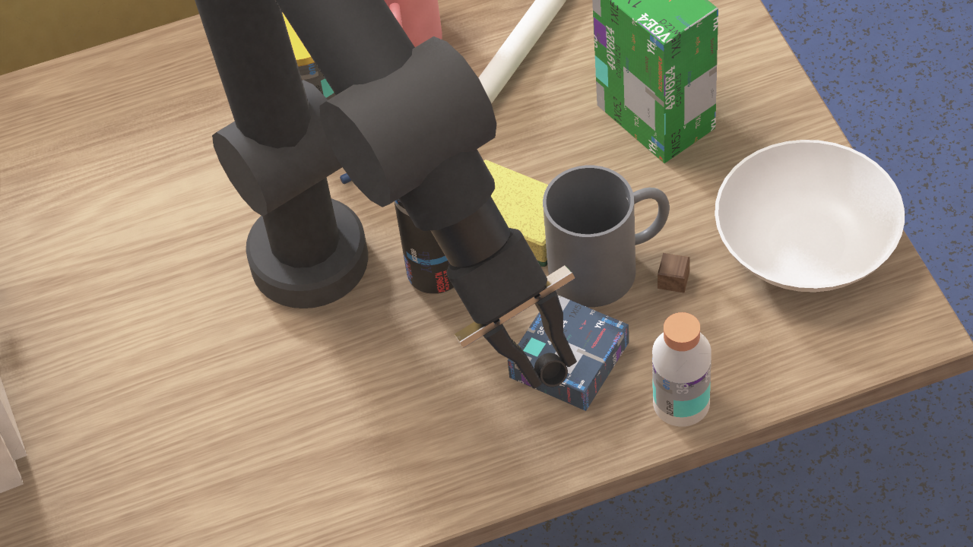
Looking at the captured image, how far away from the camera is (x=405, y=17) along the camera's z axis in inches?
78.73

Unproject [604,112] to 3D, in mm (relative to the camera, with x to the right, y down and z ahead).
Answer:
(113, -155, 2005)

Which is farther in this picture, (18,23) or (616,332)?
(18,23)

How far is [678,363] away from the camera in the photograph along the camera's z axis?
172.2 centimetres

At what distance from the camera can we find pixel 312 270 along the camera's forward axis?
1875 millimetres

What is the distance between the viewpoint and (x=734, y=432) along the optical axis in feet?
5.851

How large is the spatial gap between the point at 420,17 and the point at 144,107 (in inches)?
11.33

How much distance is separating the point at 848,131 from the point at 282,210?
142.2 cm

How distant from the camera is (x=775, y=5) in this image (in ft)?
10.476

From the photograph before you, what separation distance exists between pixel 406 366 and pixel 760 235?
34.4 cm

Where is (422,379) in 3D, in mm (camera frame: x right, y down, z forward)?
(-56, 93, 1839)

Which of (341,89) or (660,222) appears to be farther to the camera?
(660,222)

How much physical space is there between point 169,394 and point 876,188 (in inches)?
25.95

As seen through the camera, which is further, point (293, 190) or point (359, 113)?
point (293, 190)

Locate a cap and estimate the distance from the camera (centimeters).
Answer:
[551,369], 152.9 centimeters

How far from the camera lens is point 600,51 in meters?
1.939

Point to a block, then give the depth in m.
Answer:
(673, 273), 1.857 m

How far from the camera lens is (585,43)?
2.059 m

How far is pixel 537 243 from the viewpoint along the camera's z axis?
1.876 meters
